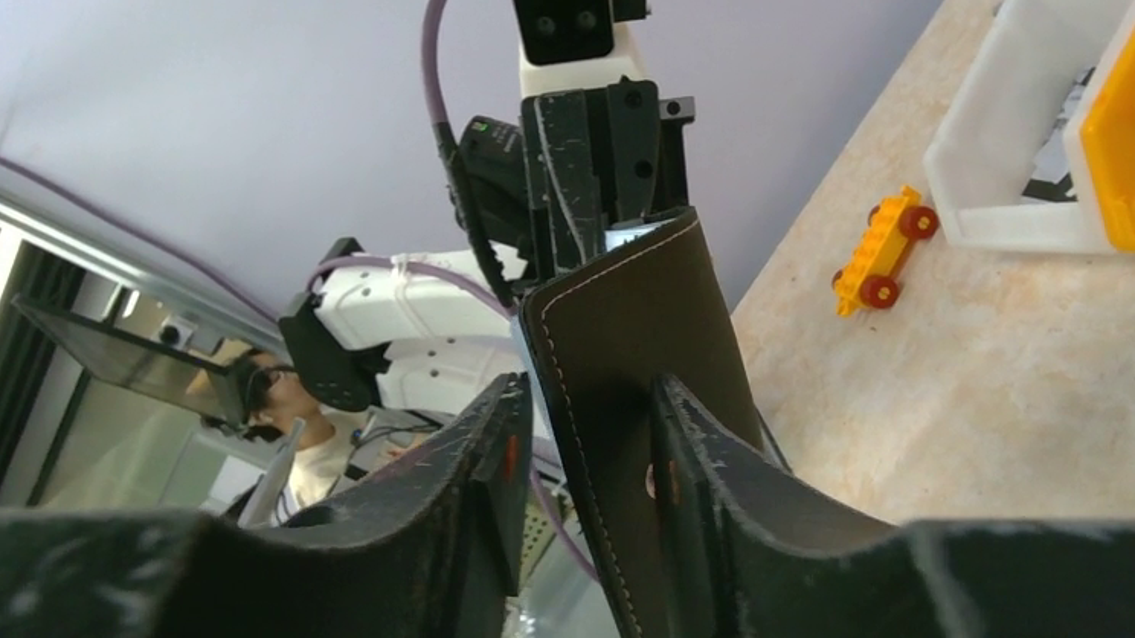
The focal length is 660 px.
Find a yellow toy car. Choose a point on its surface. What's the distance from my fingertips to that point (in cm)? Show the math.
Where the fingertips would meet: at (586, 385), depth ≈ 14.9 cm
Yellow toy car: at (902, 220), depth ≈ 53.3 cm
Ahead = object depth − fingertip depth = 53.3 − 14.9 = 38.4 cm
Right of the fingertips ≈ 24.6 cm
Down from the fingertips ≈ -8.0 cm
Distance = √(ahead² + right² + down²) = √(38.4² + 24.6² + (-8.0)²) = 46.3 cm
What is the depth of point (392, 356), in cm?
54.0
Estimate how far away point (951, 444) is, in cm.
41.2
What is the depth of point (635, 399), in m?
0.144
